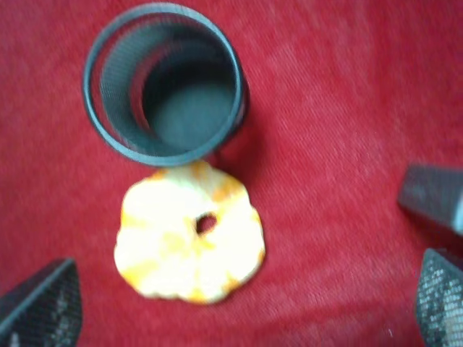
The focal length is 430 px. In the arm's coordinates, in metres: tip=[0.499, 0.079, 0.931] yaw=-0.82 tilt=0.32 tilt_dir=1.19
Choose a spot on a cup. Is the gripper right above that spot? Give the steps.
Cup: pixel (164, 84)
Where the gripper would land: (273, 187)
Error right in the picture ~ -0.077 m
Error up in the picture ~ 0.076 m
Picture right, in the arm's axes = (cos(yaw), sin(yaw)) = (cos(-0.82), sin(-0.82)) = (0.682, -0.731)
Picture up, in the arm's axes = (-sin(yaw), cos(yaw)) = (0.731, 0.682)
Move = error right * picture right + error up * picture up = -0.077 * (0.682, -0.731) + 0.076 * (0.731, 0.682) = (0.003, 0.108) m
Target = tip + move = (0.499, 0.079) + (0.003, 0.108) = (0.502, 0.187) m
Length of the move = sqrt(0.003**2 + 0.108**2) = 0.108 m
Lined up (within 0.02 m)? 0.108 >= 0.02, so no
